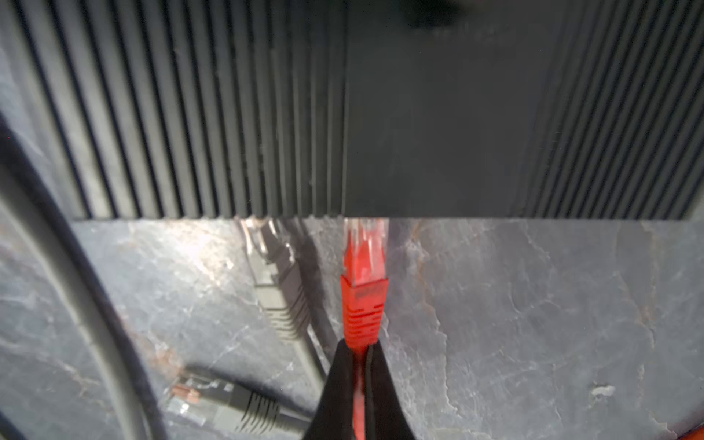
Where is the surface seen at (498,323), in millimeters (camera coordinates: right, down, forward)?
(62, 46, 107)

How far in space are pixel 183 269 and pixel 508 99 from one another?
10.0 cm

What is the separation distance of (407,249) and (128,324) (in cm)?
10.1

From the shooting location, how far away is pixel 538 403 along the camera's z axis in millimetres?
132

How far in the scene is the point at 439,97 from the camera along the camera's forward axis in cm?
4.7

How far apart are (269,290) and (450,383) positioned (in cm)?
9.9

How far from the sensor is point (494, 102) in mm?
48

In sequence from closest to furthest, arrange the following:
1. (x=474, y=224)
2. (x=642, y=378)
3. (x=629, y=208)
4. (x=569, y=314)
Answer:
(x=629, y=208) < (x=474, y=224) < (x=569, y=314) < (x=642, y=378)

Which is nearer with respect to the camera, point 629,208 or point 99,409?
point 629,208

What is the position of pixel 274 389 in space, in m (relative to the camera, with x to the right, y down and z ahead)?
(-0.035, 0.071, 0.106)

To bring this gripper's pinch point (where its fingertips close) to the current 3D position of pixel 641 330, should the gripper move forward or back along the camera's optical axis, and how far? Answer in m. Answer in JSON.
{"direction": "forward", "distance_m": 0.026}

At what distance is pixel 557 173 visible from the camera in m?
0.06

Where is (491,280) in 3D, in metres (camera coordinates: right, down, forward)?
(0.054, 0.026, 0.098)

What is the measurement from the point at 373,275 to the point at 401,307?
0.03 metres

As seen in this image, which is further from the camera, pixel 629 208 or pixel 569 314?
pixel 569 314

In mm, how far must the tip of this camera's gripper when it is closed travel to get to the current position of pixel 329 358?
14

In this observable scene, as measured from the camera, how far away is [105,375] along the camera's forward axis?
0.283 ft

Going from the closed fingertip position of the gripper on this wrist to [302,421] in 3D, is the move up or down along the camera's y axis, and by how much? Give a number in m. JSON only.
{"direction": "down", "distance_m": 0.041}

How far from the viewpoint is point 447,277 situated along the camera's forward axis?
0.10 m

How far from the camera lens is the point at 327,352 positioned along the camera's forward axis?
101mm

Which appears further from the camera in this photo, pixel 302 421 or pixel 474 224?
pixel 302 421

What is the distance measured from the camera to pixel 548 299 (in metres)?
0.11

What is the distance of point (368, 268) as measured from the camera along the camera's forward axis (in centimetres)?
7.4

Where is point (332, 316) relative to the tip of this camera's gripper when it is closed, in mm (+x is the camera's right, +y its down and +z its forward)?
(-8, -13, 1)

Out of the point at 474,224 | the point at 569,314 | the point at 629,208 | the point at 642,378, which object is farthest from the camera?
the point at 642,378

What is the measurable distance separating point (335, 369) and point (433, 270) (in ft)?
0.15

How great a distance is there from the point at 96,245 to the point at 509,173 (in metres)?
0.12
